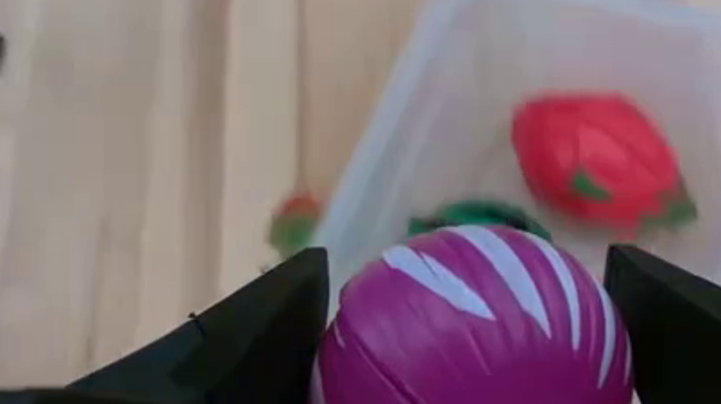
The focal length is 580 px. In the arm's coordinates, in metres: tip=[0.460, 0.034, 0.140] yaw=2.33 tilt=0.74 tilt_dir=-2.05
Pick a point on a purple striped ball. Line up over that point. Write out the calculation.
Purple striped ball: at (471, 365)
Where the gripper would land: (466, 269)
Offset right in the picture ≈ 0.006 m
Offset up in the picture ≈ -0.018 m
Picture right, in the arm's axes = (cos(yaw), sin(yaw)) = (cos(2.33), sin(2.33)) = (-0.688, 0.725)
Picture up, in the arm's axes = (-sin(yaw), cos(yaw)) = (-0.725, -0.688)
Move = offset right × picture right + offset up × picture up = 0.006 × (-0.688, 0.725) + (-0.018) × (-0.725, -0.688) = (0.009, 0.017) m
Goal = tip + move = (0.460, 0.034) + (0.009, 0.017) = (0.469, 0.051) m
Length of the move = √(0.009² + 0.017²) = 0.019 m
Lined up to begin with (within 0.02 m)? 0.019 < 0.02, so yes
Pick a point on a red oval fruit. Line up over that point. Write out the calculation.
Red oval fruit: at (594, 154)
Where the gripper would land: (466, 269)
Offset right in the picture ≈ 0.028 m
Offset up in the picture ≈ 0.053 m
Picture right, in the arm's axes = (cos(yaw), sin(yaw)) = (cos(2.33), sin(2.33)) = (-0.688, 0.725)
Picture up, in the arm's axes = (-sin(yaw), cos(yaw)) = (-0.725, -0.688)
Move = offset right × picture right + offset up × picture up = 0.028 × (-0.688, 0.725) + 0.053 × (-0.725, -0.688) = (-0.058, -0.016) m
Goal = tip + move = (0.460, 0.034) + (-0.058, -0.016) = (0.402, 0.018) m
Length of the move = √((-0.058)² + (-0.016)²) = 0.060 m
Lined up to begin with (within 0.02 m)? 0.060 ≥ 0.02, so no
